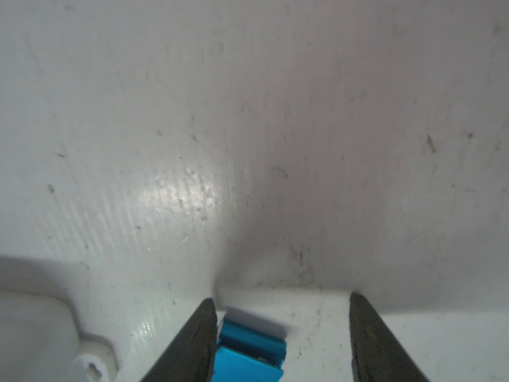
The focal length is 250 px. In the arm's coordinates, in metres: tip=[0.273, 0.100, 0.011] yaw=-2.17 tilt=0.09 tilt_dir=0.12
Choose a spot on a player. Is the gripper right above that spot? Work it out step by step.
Player: at (247, 352)
Spot straight below the gripper: (264, 297)
Offset right in the image ≈ -0.006 m
Offset up in the image ≈ -0.016 m
Image right, in the arm's axes = (cos(yaw), sin(yaw)) = (cos(-2.17), sin(-2.17)) = (-0.564, -0.826)
Image up, in the arm's axes = (-sin(yaw), cos(yaw)) = (0.826, -0.564)
Move = offset right × image right + offset up × image up = -0.006 × (-0.564, -0.826) + (-0.016) × (0.826, -0.564) = (-0.010, 0.014) m
New position = tip + move = (0.273, 0.100) + (-0.010, 0.014) = (0.263, 0.114) m
Distance to move = √((-0.010)² + 0.014²) = 0.017 m
Lined up (within 0.02 m)? 0.017 < 0.02, so yes
